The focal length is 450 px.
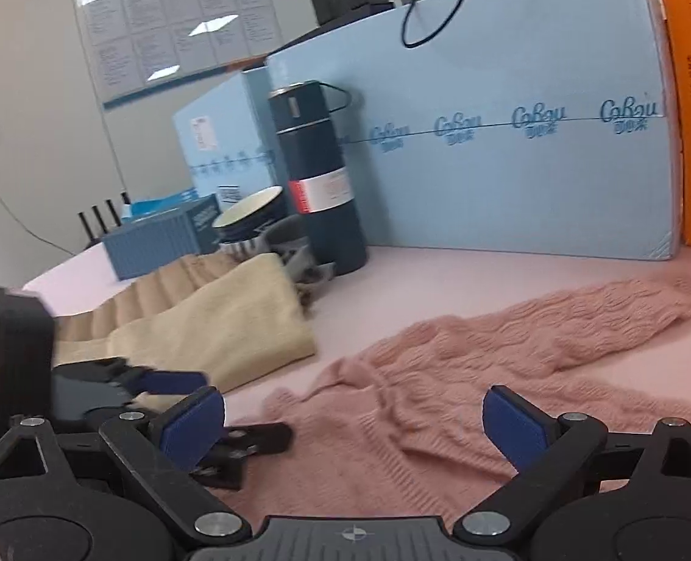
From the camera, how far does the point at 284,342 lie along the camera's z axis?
15.07 inches

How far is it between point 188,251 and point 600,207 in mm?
627

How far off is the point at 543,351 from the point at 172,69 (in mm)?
2653

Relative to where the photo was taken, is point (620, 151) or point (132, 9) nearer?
point (620, 151)

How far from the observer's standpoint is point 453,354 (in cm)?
28.3

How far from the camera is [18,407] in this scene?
171 mm

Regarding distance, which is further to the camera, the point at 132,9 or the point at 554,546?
the point at 132,9

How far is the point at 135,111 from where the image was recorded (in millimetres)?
2217

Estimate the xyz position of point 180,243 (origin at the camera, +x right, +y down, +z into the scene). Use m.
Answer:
(-0.280, -0.064, 0.738)

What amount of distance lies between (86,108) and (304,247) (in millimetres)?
2196

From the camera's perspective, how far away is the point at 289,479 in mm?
243

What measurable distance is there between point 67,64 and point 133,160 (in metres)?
0.692

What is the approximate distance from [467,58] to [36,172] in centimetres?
232.3

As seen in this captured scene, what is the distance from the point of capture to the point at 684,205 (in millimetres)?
359

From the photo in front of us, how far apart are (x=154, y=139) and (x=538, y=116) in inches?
94.50

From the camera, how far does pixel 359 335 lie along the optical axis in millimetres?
406

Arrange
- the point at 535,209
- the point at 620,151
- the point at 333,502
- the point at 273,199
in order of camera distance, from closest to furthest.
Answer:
1. the point at 333,502
2. the point at 620,151
3. the point at 535,209
4. the point at 273,199

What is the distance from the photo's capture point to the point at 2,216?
1.815 meters

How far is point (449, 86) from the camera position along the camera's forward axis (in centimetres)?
42.0

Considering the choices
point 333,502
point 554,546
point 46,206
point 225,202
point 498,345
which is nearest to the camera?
point 554,546

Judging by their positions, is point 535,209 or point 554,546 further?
point 535,209

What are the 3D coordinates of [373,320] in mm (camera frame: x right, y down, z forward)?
(26, 37, 426)

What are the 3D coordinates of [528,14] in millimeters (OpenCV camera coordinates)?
(162, -239, 333)
